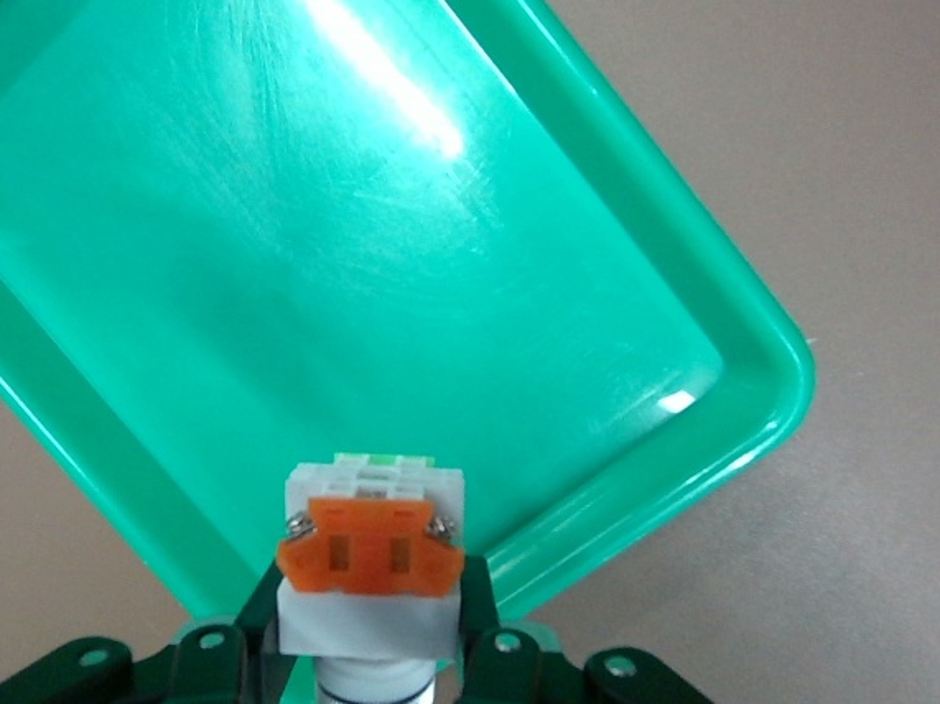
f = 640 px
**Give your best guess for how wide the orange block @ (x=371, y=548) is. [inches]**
0.7 inches wide.

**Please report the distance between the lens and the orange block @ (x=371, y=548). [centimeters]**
Somewhere near 12.4 centimeters.

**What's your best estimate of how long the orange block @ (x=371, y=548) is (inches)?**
I'd guess 1.4 inches.

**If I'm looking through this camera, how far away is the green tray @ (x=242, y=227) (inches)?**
10.1 inches from the camera.

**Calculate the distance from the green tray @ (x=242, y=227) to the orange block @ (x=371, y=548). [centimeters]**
It comes to 17.3 centimeters.

